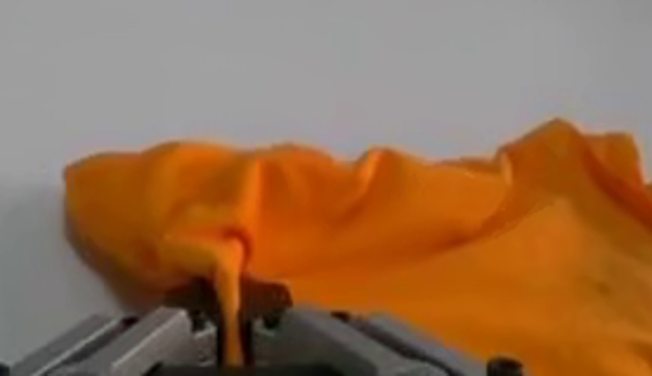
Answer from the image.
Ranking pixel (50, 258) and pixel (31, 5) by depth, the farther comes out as pixel (31, 5).
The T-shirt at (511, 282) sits 308mm from the camera.
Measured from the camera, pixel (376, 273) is 294mm away.
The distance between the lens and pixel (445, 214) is 307mm.
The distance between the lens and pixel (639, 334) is 311mm.
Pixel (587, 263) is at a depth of 325mm.
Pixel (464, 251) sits 309mm from the camera.
